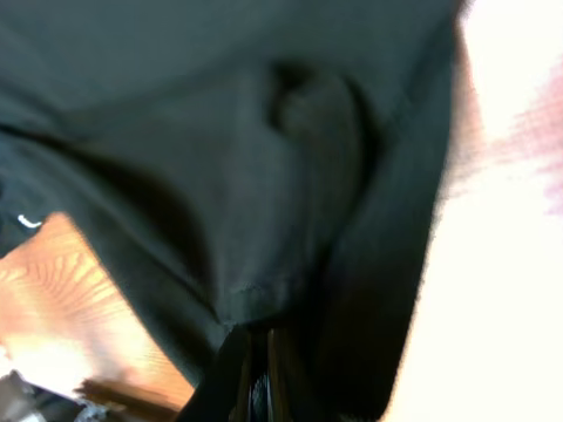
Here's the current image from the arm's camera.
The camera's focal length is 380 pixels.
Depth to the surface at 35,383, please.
About 0.769m.
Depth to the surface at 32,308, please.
About 0.558m.
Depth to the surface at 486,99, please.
About 0.144m.
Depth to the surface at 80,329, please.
About 0.481m.
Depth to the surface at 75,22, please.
About 0.241m.
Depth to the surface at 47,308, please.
About 0.516m.
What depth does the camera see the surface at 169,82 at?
0.222m.
